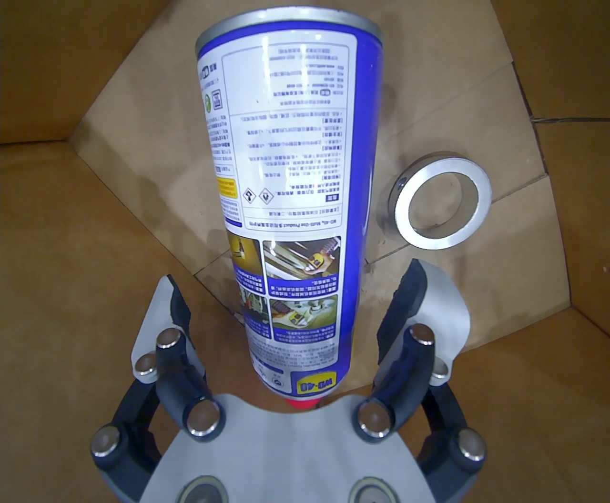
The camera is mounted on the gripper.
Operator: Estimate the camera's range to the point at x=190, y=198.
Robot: 15 cm.
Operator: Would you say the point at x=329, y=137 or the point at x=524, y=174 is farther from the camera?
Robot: The point at x=524, y=174.
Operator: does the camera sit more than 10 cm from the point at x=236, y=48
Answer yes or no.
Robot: No.
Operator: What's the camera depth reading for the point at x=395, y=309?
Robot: 9 cm.
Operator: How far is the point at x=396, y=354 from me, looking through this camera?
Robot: 7 cm.
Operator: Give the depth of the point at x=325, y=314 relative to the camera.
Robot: 9 cm.
